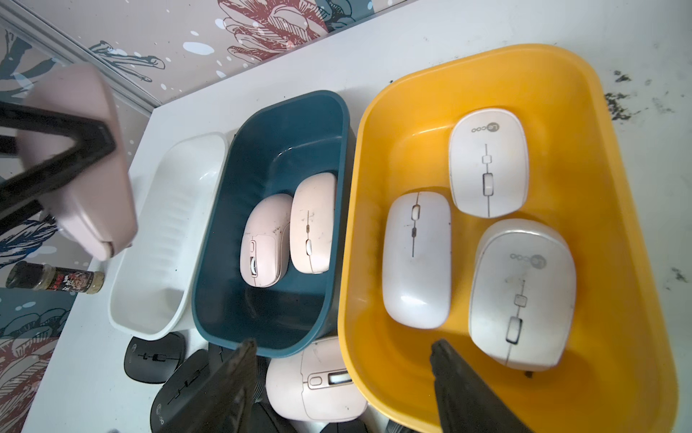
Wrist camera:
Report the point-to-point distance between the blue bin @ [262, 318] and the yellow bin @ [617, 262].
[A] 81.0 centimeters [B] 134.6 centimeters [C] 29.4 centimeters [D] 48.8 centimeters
[C] 29.4 centimeters
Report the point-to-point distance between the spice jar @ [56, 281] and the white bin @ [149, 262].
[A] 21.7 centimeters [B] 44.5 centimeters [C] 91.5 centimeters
[A] 21.7 centimeters
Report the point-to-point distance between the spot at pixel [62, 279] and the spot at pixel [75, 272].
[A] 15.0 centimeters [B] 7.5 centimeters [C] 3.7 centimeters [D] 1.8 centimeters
[D] 1.8 centimeters
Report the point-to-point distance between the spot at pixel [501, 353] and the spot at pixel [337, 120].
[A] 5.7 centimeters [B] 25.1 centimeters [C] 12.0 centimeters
[B] 25.1 centimeters
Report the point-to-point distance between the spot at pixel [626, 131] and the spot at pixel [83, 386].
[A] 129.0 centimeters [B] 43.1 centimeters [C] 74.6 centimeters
[C] 74.6 centimeters
